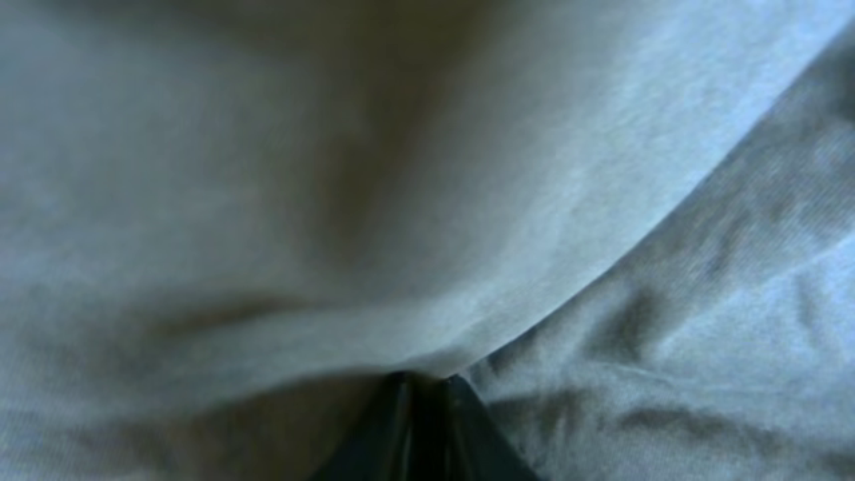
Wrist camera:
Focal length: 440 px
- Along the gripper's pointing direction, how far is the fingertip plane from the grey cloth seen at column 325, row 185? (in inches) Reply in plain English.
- The forward offset of the grey cloth seen at column 325, row 185 from the gripper's fingertips along the gripper's axis is 0.7 inches.
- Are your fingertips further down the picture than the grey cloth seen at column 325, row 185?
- Yes.
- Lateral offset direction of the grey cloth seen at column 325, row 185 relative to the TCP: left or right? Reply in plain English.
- Relative to the gripper, the grey cloth seen at column 325, row 185 is on the left.
